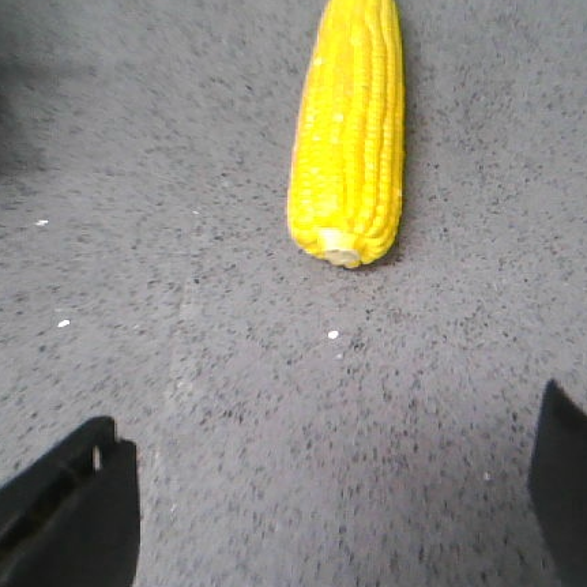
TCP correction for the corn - right: 1.0 centimeters, up: 3.1 centimeters
